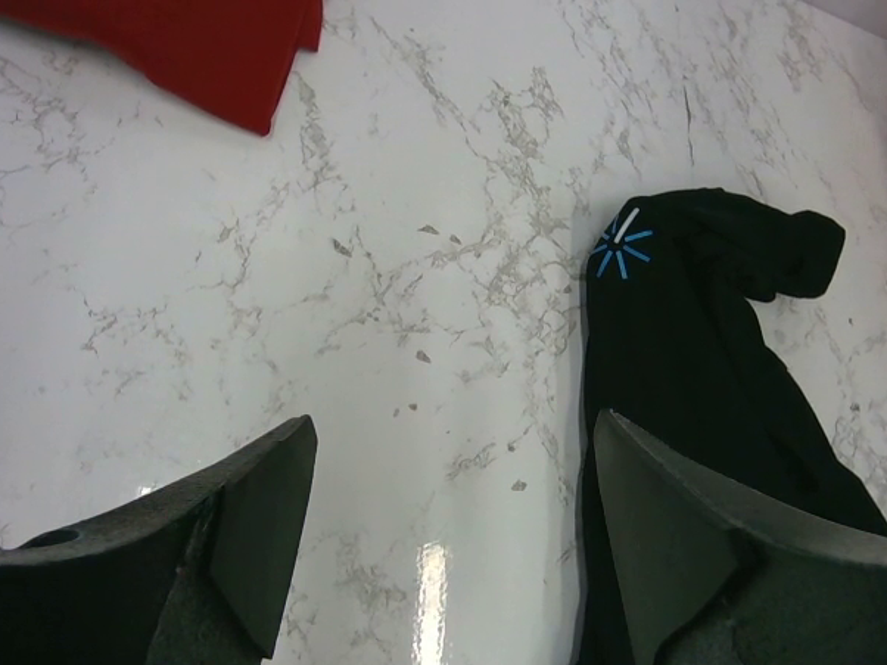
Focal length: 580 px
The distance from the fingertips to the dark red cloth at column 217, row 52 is 0.327 m.
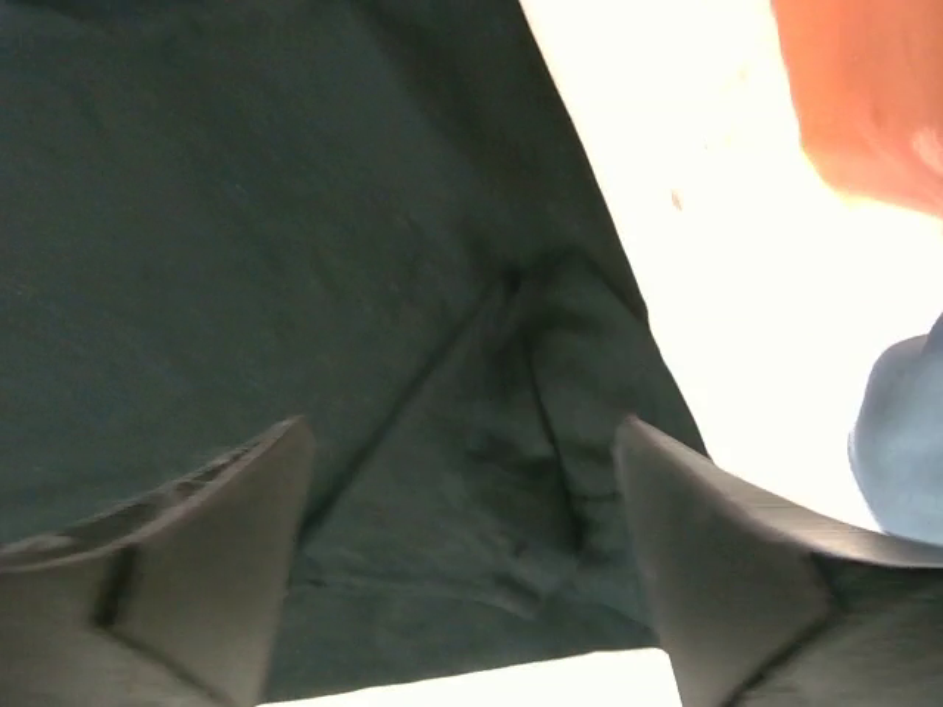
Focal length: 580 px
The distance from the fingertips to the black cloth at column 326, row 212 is 0.140 m.
